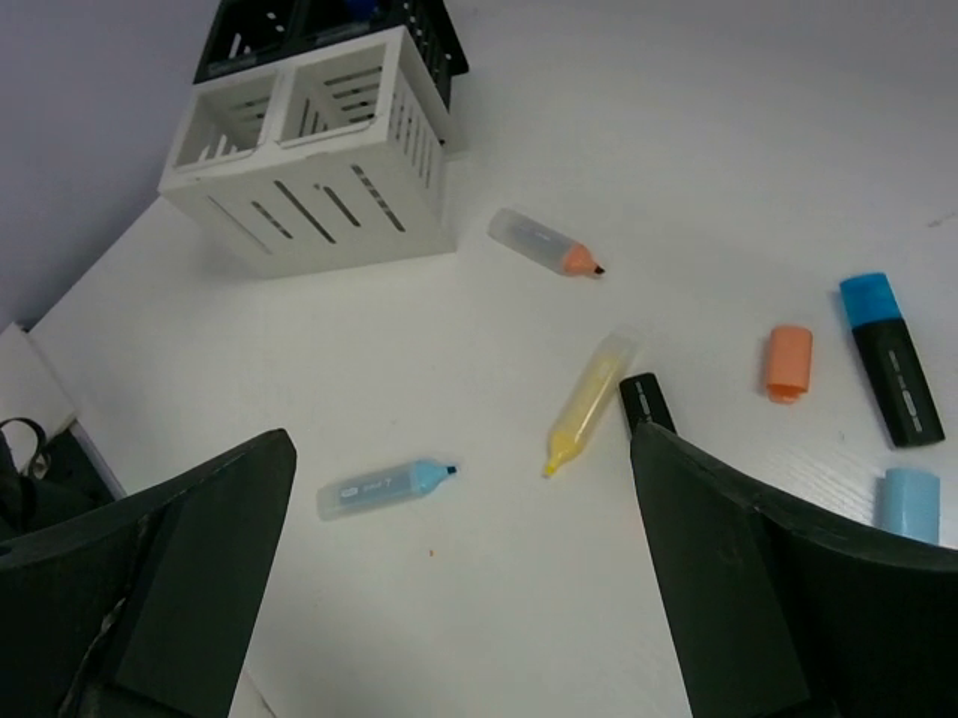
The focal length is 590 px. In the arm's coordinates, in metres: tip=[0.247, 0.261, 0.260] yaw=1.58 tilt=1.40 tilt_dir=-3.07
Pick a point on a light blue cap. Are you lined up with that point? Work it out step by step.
Light blue cap: pixel (870, 302)
Spot straight below the gripper: (602, 582)
Error right in the image ≈ 0.176 m
Error up in the image ≈ 0.142 m
Image right, in the arm's axes = (cos(yaw), sin(yaw)) = (cos(1.58), sin(1.58)) = (-0.009, 1.000)
Image up, in the arm's axes = (-sin(yaw), cos(yaw)) = (-1.000, -0.009)
Move = error right × image right + error up × image up = 0.176 × (-0.009, 1.000) + 0.142 × (-1.000, -0.009) = (-0.144, 0.175) m
Goal = tip + move = (0.247, 0.261) + (-0.144, 0.175) = (0.103, 0.436) m
Distance to move = √((-0.144)² + 0.175²) = 0.227 m
Lined up (within 0.02 m)? 0.227 ≥ 0.02, so no
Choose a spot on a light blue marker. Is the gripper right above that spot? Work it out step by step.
Light blue marker: pixel (407, 482)
Spot straight below the gripper: (602, 582)
Error right in the image ≈ -0.120 m
Error up in the image ≈ 0.069 m
Image right, in the arm's axes = (cos(yaw), sin(yaw)) = (cos(1.58), sin(1.58)) = (-0.009, 1.000)
Image up, in the arm's axes = (-sin(yaw), cos(yaw)) = (-1.000, -0.009)
Move = error right × image right + error up × image up = -0.120 × (-0.009, 1.000) + 0.069 × (-1.000, -0.009) = (-0.068, -0.121) m
Goal = tip + move = (0.247, 0.261) + (-0.068, -0.121) = (0.179, 0.140) m
Distance to move = √((-0.068)² + (-0.121)²) = 0.139 m
Lined up (within 0.02 m)? 0.139 ≥ 0.02, so no
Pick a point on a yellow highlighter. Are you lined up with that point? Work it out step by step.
Yellow highlighter: pixel (614, 355)
Spot straight below the gripper: (602, 582)
Error right in the image ≈ 0.025 m
Error up in the image ≈ 0.139 m
Image right, in the arm's axes = (cos(yaw), sin(yaw)) = (cos(1.58), sin(1.58)) = (-0.009, 1.000)
Image up, in the arm's axes = (-sin(yaw), cos(yaw)) = (-1.000, -0.009)
Move = error right × image right + error up × image up = 0.025 × (-0.009, 1.000) + 0.139 × (-1.000, -0.009) = (-0.139, 0.024) m
Goal = tip + move = (0.247, 0.261) + (-0.139, 0.024) = (0.108, 0.285) m
Distance to move = √((-0.139)² + 0.024²) = 0.141 m
Lined up (within 0.02 m)? 0.141 ≥ 0.02, so no
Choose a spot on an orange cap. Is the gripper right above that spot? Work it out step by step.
Orange cap: pixel (789, 343)
Spot straight below the gripper: (602, 582)
Error right in the image ≈ 0.127 m
Error up in the image ≈ 0.124 m
Image right, in the arm's axes = (cos(yaw), sin(yaw)) = (cos(1.58), sin(1.58)) = (-0.009, 1.000)
Image up, in the arm's axes = (-sin(yaw), cos(yaw)) = (-1.000, -0.009)
Move = error right × image right + error up × image up = 0.127 × (-0.009, 1.000) + 0.124 × (-1.000, -0.009) = (-0.125, 0.126) m
Goal = tip + move = (0.247, 0.261) + (-0.125, 0.126) = (0.122, 0.387) m
Distance to move = √((-0.125)² + 0.126²) = 0.177 m
Lined up (within 0.02 m)? 0.177 ≥ 0.02, so no
